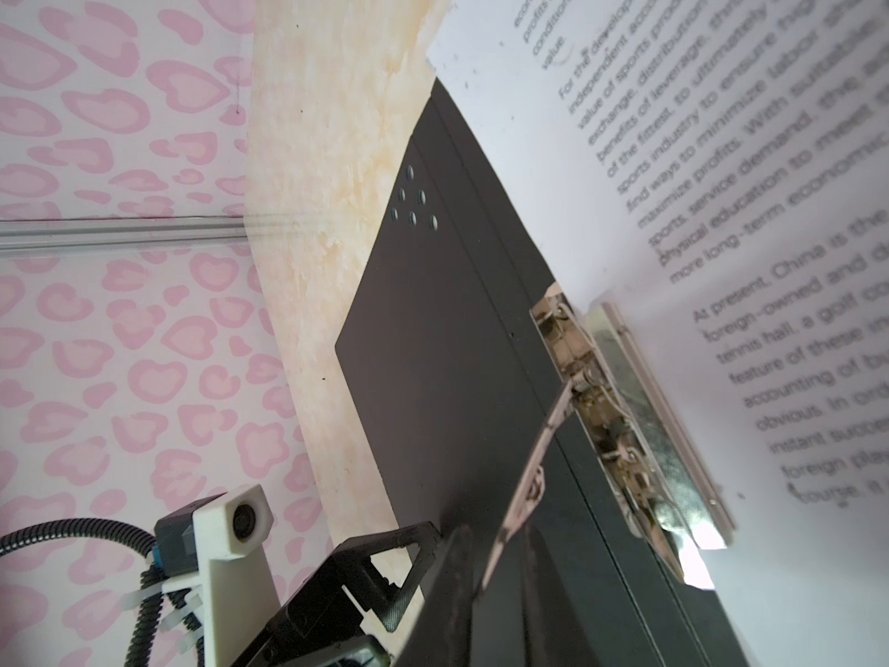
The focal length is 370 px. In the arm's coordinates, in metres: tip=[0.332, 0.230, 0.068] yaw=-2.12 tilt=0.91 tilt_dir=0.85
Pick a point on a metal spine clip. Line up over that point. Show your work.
Metal spine clip: at (627, 414)
Where the gripper would land: (611, 460)
Gap right in the image ≈ 0.003 m
Gap up in the image ≈ 0.017 m
Image right, in the arm's axes = (cos(yaw), sin(yaw)) = (cos(-2.12), sin(-2.12)) = (-0.522, -0.853)
Image up, in the arm's axes = (-sin(yaw), cos(yaw)) = (0.853, -0.522)
Move = gap right · image right + gap up · image up = 0.003 · (-0.522, -0.853) + 0.017 · (0.853, -0.522) = (0.013, -0.011) m
Target = tip + move = (0.332, 0.230) + (0.013, -0.011) = (0.345, 0.219) m
Distance to move = √(0.013² + (-0.011)²) = 0.017 m
Lined up to begin with (within 0.02 m)? 0.017 < 0.02, so yes
